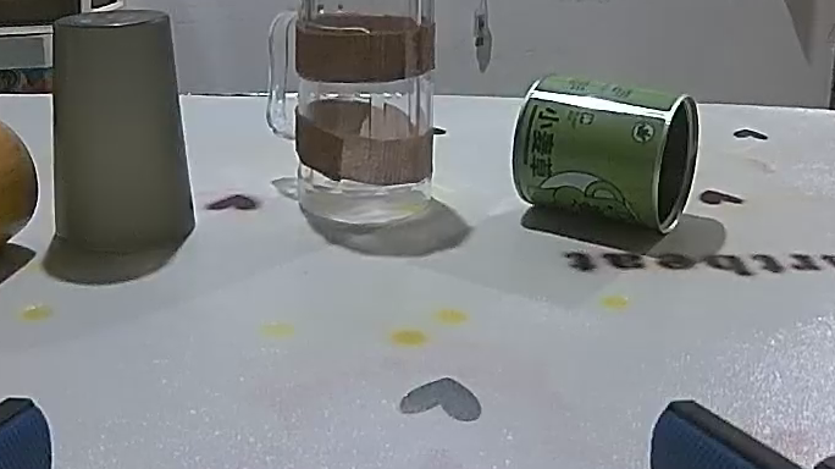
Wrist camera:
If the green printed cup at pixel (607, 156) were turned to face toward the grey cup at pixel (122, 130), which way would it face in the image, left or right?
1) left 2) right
1)

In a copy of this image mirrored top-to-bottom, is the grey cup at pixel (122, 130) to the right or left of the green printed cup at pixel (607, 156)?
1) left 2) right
1)

